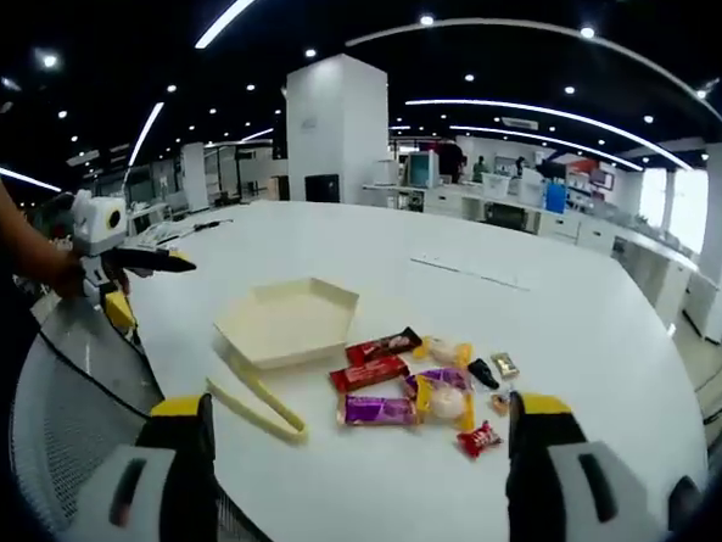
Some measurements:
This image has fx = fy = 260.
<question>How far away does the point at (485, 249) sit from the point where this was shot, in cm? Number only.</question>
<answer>71.0</answer>
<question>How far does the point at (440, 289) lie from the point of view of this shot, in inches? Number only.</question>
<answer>18.9</answer>
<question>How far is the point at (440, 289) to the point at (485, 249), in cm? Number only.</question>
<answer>33.7</answer>
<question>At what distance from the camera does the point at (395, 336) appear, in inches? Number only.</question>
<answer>13.0</answer>
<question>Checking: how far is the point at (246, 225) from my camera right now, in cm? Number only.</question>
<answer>104.7</answer>
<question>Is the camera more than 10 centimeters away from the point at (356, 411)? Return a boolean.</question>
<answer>true</answer>
